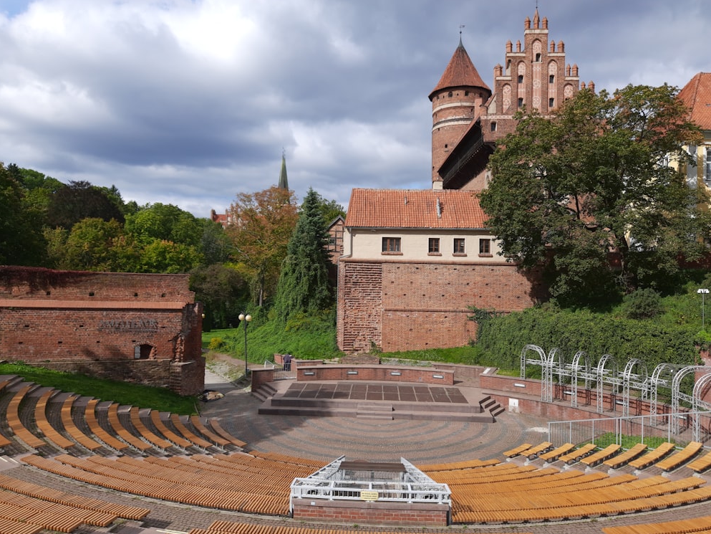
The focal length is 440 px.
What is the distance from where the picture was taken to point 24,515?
570 cm

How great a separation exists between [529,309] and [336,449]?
14625mm

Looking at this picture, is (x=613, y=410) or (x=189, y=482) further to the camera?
(x=613, y=410)

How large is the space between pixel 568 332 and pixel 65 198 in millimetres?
46291

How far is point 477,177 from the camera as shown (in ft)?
110

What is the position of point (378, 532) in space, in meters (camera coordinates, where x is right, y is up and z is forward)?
(0.32, -3.65, 6.09)

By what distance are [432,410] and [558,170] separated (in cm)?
1310

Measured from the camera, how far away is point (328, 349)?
1026 inches

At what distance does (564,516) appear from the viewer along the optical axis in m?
7.22

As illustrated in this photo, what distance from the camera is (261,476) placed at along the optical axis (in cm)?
930

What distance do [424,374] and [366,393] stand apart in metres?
3.76

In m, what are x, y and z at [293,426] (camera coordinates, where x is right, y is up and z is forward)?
(-2.17, -5.61, 15.63)

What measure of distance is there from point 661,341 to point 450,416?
7.75 m

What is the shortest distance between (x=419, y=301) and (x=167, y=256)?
28368 mm

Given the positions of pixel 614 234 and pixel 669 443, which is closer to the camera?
pixel 669 443

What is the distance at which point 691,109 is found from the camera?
21332mm

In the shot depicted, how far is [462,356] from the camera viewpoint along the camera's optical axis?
2416 centimetres

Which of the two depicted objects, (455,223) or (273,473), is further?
(455,223)

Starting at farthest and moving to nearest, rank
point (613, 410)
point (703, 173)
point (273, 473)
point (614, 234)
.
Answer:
point (703, 173), point (614, 234), point (613, 410), point (273, 473)

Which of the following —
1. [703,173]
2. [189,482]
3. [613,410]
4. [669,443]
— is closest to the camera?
[189,482]

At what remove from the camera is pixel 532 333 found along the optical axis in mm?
20612

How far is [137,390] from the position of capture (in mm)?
16755

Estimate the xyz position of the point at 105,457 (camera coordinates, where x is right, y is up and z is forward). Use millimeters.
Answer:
(-5512, -4204, 9773)
